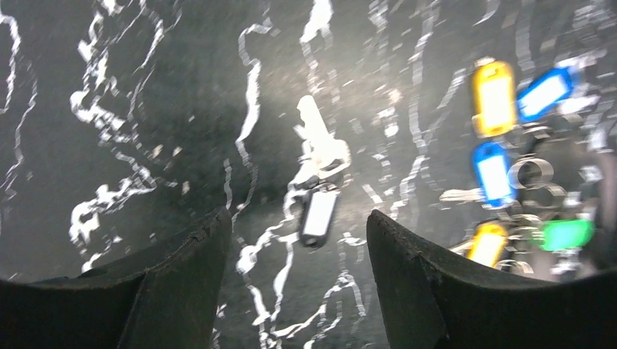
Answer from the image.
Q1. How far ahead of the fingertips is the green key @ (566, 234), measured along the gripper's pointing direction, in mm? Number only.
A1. 35

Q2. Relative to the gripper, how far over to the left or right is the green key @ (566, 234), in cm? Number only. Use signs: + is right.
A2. 20.1

